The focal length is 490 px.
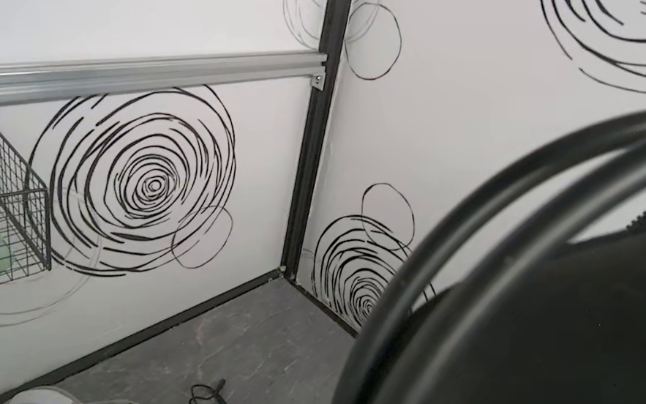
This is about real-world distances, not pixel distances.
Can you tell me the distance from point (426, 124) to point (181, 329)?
52.4 cm

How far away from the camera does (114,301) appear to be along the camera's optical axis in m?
0.791

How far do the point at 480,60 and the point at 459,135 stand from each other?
106 millimetres

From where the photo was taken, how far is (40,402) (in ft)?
1.913

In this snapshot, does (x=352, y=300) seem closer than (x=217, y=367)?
No

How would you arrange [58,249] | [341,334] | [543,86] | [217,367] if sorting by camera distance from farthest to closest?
[341,334] > [217,367] > [58,249] > [543,86]

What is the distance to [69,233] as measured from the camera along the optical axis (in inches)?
27.17

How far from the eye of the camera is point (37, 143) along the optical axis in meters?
0.610

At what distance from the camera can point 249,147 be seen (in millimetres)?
861

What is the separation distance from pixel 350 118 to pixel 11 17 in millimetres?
525

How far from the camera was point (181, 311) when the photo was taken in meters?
0.894

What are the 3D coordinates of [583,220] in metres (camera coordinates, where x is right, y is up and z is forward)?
(0.036, -0.002, 0.066)

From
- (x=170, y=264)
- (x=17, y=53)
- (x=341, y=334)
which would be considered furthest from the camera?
(x=341, y=334)

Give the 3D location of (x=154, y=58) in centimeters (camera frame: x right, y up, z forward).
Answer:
(-22.1, 17.5, 65.6)

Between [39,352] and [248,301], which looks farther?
[248,301]

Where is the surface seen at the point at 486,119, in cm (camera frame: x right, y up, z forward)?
(24.0, 11.1, 71.0)

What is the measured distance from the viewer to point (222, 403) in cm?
73.9

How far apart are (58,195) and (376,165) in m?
0.495

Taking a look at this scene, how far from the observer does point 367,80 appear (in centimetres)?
84.7

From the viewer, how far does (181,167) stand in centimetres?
77.7

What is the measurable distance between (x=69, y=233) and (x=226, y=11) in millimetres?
364

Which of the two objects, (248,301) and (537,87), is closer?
(537,87)

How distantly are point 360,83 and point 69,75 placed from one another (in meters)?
0.460
